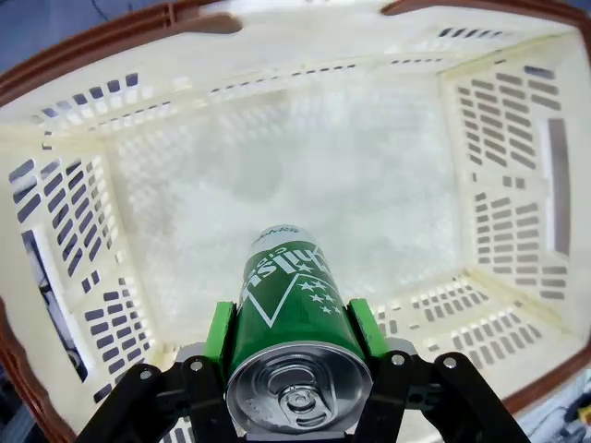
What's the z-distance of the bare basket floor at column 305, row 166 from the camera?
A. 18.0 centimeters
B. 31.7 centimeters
B.

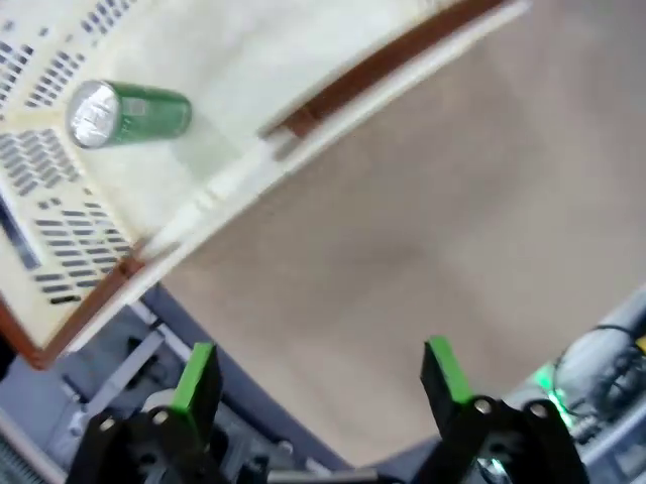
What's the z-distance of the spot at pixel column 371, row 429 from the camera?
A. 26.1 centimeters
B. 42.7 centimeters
B.

